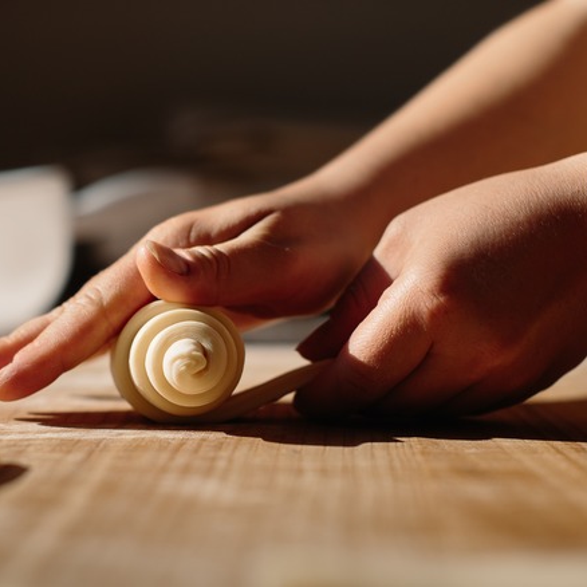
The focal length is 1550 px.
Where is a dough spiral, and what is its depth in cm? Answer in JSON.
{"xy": [189, 367], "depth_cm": 53.5}
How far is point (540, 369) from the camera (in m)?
0.542
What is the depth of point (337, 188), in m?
0.653
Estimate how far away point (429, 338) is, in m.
0.527
